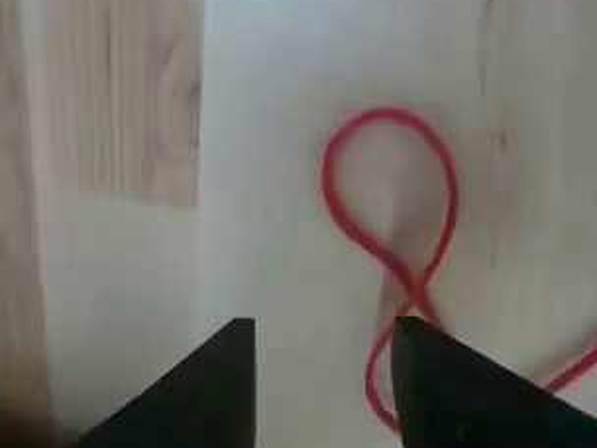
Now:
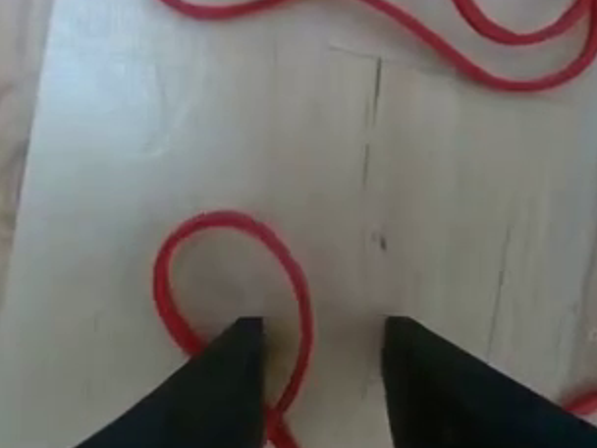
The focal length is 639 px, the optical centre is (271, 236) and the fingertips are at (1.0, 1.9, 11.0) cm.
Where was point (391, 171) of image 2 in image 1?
[509, 69]
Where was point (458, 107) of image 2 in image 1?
[573, 5]
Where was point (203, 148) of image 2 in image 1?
[339, 66]
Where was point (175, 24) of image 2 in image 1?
out of view
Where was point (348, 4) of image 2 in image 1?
out of view
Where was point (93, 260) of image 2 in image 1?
[265, 164]
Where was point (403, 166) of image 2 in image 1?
[521, 63]
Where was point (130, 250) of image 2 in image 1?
[294, 154]
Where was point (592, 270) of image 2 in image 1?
out of view
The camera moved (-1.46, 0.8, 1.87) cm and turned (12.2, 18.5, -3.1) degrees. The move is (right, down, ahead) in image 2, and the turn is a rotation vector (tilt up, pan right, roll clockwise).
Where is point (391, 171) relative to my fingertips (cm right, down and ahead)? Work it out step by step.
In image 1: (509, 69)
Lens distortion: small
Corrected for the turn = (509, 69) rotated by (-12.2, -18.5, 3.1) degrees = (293, 222)
Disparity in x = 293 - 391 = -98 px
Pixels from centre = 293 - 271 = 22 px
Depth = (focal length * move right - pixels from centre * move ahead) / disparity = (639 * (-1.46) - 22 * 1.87) / (-98) = (-932.94 - 41.14) / (-98) = -974.08 / (-98) = 9.9 cm
Right of the camera = (x - centre x) * depth / focal length = (391 - 271) * 9.9 / 639 = 1.9 cm
Down from the camera = (y - centre y) * depth / focal length = (171 - 236) * 9.9 / 639 = -1.0 cm
From the fingertips = (right, down, depth) - fingertips = (1.9, -1.0, 9.9) - (1.0, 1.9, 11.0) = (0.9, -2.9, -1.1) cm
Is that point where the fingertips would close? no
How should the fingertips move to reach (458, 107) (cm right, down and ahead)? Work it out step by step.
In image 1: (573, 5)
Lens distortion: small
Corrected for the turn = (573, 5) rotated by (-12.2, -18.5, 3.1) degrees = (345, 173)
Disparity in x = 345 - 458 = -113 px
Pixels from centre = 345 - 271 = 74 px
Depth = (focal length * move right - pixels from centre * move ahead) / disparity = (639 * (-1.46) - 74 * 1.87) / (-113) = (-932.94 - 138.38) / (-113) = -1071.32 / (-113) = 9.5 cm
Right of the camera = (x - centre x) * depth / focal length = (458 - 271) * 9.5 / 639 = 2.8 cm
Down from the camera = (y - centre y) * depth / focal length = (107 - 236) * 9.5 / 639 = -1.9 cm
From the fingertips = (right, down, depth) - fingertips = (2.8, -1.9, 9.5) - (1.0, 1.9, 11.0) = (1.8, -3.8, -1.5) cm
Is that point where the fingertips would close? no
